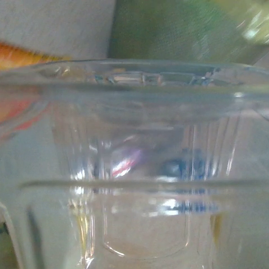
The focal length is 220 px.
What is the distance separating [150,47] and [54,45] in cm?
19.3

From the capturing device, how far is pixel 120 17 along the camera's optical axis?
29.0cm

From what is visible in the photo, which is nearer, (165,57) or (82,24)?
(165,57)

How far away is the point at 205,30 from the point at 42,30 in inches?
11.47

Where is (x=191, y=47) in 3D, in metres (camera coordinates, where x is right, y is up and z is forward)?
(0.063, 0.096, 0.235)

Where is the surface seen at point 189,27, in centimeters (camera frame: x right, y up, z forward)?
(5.5, 10.8, 21.6)

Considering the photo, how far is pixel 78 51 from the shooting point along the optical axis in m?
0.38

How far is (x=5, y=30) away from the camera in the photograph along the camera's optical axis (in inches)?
14.09

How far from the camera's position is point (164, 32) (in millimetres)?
236

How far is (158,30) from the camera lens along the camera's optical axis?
24.0cm

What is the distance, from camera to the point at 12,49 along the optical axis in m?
0.27

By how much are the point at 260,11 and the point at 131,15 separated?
0.15 m

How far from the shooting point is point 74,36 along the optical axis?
0.40 meters

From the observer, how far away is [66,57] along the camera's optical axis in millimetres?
369

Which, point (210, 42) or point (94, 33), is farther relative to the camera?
point (94, 33)

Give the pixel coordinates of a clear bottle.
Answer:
(148, 168)

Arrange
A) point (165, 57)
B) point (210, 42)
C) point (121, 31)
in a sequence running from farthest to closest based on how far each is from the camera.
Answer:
point (121, 31), point (165, 57), point (210, 42)

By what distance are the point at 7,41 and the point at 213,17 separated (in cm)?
31.2
